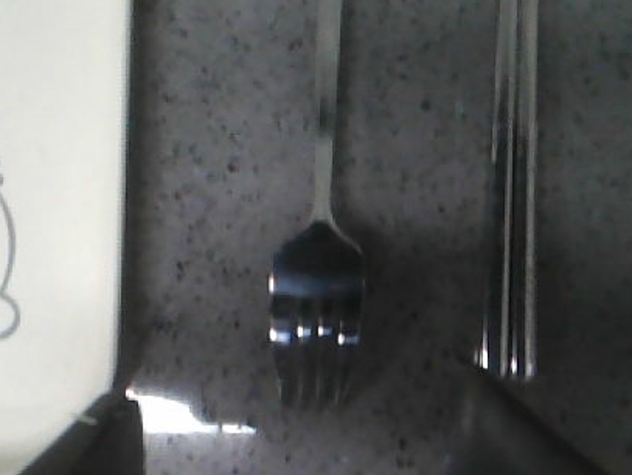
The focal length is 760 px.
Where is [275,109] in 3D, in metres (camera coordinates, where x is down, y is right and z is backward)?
(-0.035, -0.011, -0.208)

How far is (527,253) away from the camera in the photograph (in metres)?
0.208

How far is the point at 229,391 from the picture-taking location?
0.206 metres

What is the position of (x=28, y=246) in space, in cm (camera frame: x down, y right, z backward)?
(0.2, -7.7, -20.3)

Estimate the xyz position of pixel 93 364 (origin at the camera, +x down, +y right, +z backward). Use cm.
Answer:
(3.3, -5.8, -20.0)

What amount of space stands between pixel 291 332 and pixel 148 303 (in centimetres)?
4.0

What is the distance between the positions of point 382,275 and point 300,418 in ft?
0.146

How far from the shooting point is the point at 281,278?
0.197m

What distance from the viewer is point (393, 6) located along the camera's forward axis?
210 millimetres

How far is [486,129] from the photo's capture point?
0.209 meters

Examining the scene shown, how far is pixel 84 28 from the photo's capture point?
0.673 ft

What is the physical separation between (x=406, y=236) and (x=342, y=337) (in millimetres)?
33

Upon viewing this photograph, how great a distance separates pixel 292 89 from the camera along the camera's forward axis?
208 millimetres

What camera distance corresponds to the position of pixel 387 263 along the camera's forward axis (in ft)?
0.681

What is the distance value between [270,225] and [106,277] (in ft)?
0.150

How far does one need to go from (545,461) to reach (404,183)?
0.412 feet

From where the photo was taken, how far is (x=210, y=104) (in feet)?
0.681

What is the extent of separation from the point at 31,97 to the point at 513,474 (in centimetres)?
16.5
